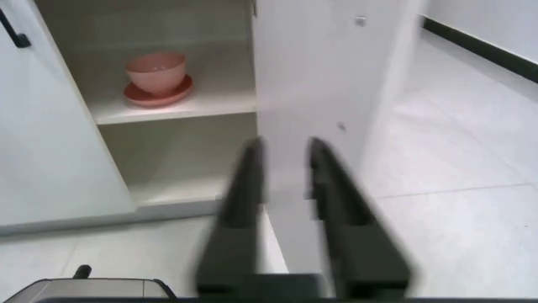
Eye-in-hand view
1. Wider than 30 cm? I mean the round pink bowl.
no
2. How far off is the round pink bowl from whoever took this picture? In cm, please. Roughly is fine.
64
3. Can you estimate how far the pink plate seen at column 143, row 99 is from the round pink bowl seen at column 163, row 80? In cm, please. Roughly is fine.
7
